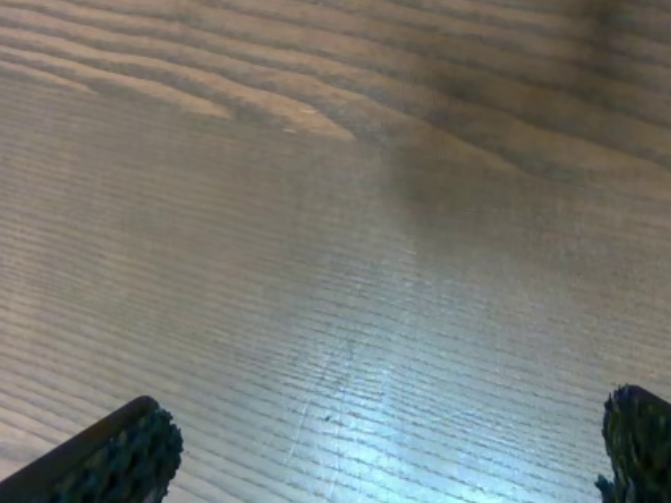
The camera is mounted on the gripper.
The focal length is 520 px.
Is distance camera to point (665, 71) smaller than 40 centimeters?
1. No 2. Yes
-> 2.
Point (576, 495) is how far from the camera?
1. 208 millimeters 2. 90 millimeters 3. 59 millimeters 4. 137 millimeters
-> 1.
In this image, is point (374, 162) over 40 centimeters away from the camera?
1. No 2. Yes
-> 1.
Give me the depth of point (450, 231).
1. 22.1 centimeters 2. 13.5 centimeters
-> 1.
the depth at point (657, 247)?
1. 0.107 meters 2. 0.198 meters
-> 2.
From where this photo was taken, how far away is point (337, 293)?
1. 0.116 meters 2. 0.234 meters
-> 2.
